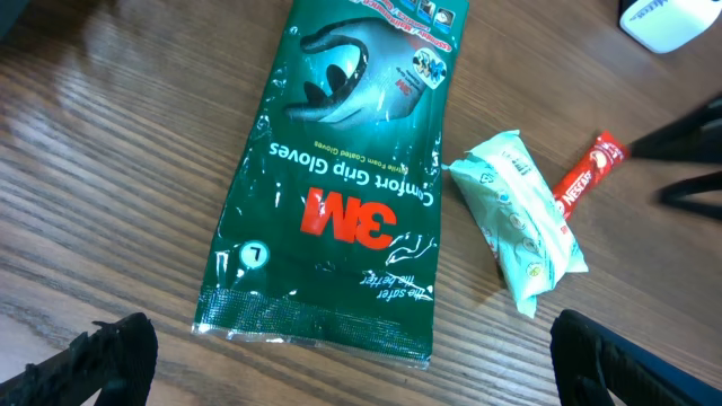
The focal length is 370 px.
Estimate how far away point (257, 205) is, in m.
0.210
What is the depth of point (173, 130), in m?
0.214
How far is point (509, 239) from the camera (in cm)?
25.5
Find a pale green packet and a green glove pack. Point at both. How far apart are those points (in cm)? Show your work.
Pale green packet: at (519, 220), depth: about 24.4 cm
Green glove pack: at (337, 193), depth: about 22.7 cm
Gap in the image plane: about 12.1 cm
Depth gap = 24.4 - 22.7 = 1.7 cm
Straight-line distance = sqrt(gap in the image plane^2 + depth gap^2) = sqrt(12.1^2 + 1.7^2) = 12.2 cm
